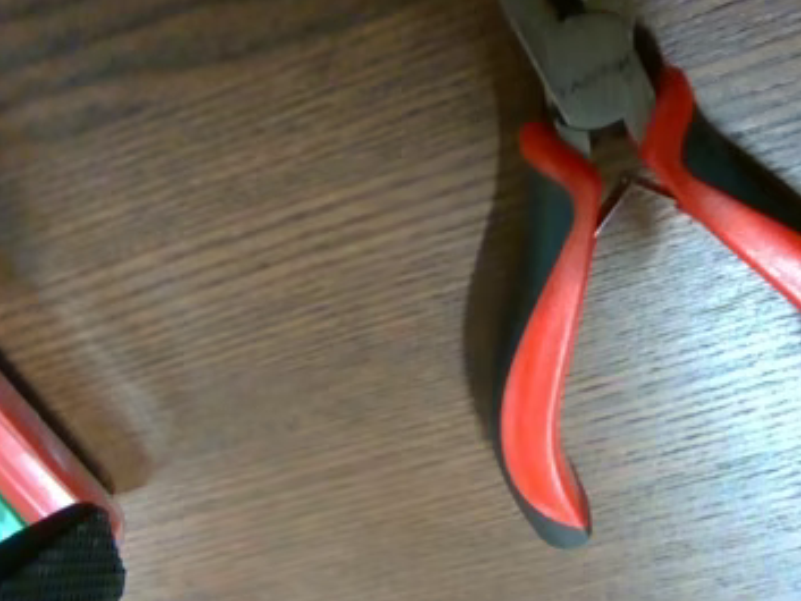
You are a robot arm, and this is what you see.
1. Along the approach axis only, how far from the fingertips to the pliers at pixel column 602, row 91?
Close to 25 mm.
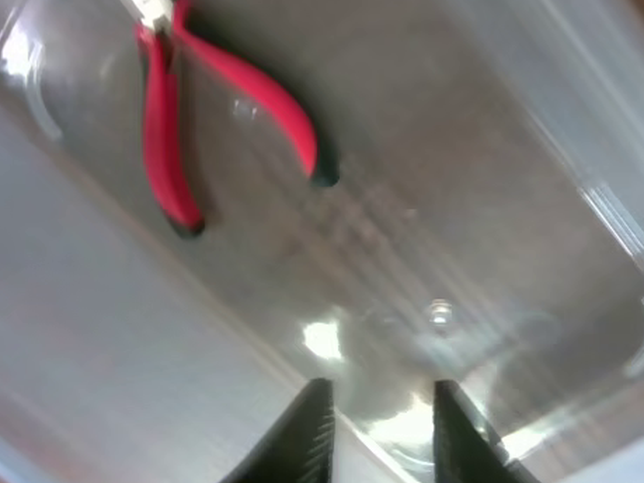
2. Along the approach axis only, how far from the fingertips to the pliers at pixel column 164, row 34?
Close to 120 mm.
